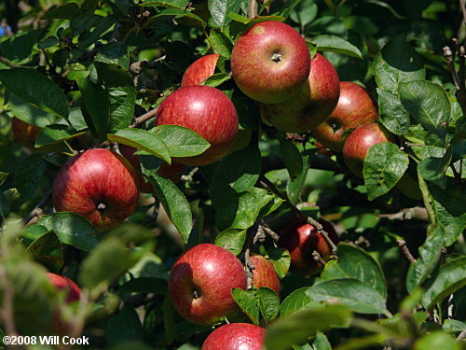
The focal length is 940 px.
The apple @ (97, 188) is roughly 0.07 metres across.
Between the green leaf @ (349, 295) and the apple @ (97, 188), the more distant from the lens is the apple.
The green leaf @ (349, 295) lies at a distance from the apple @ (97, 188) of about 0.29 metres.
